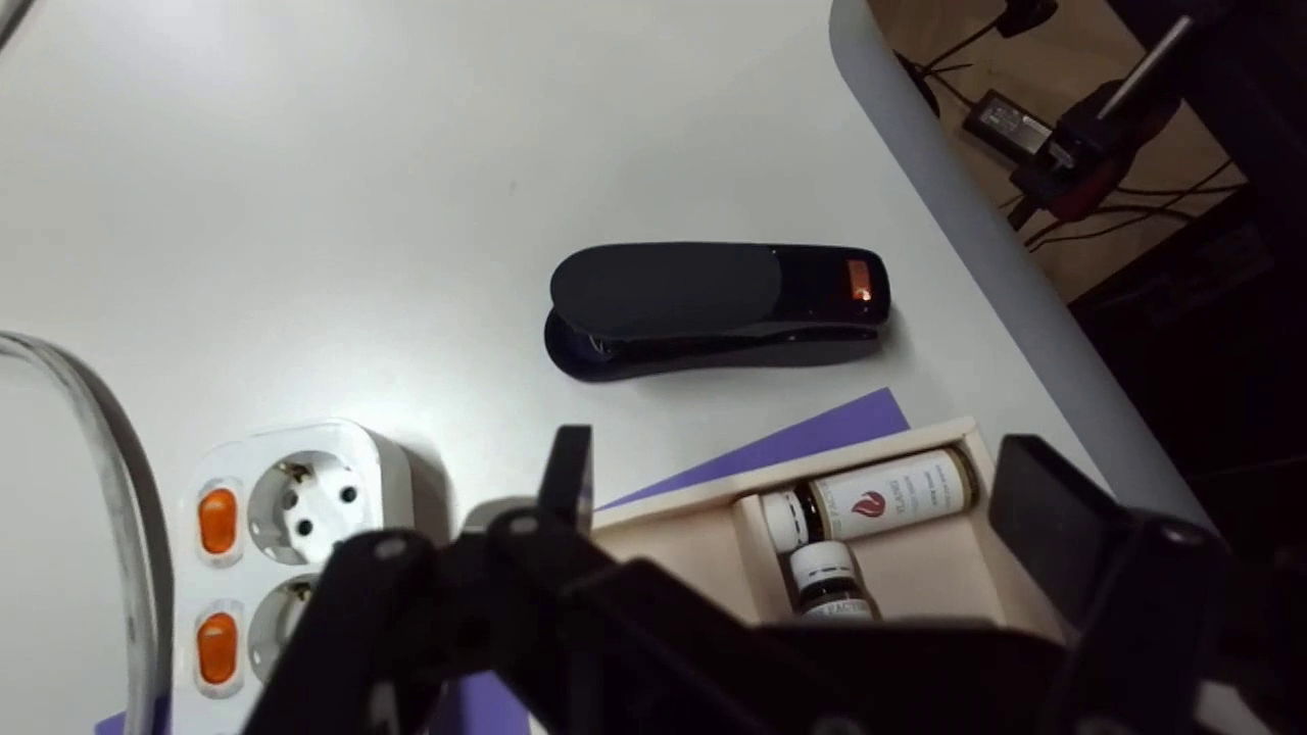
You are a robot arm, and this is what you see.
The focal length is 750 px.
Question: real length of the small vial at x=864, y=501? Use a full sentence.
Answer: Along its longest axis, the small vial at x=864, y=501 measures 7.7 centimetres.

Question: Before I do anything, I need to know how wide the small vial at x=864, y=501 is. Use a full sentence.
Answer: For the small vial at x=864, y=501, the width is 2.4 centimetres.

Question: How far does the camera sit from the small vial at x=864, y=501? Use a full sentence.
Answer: By my estimate, the small vial at x=864, y=501 is 27.1 centimetres from the camera.

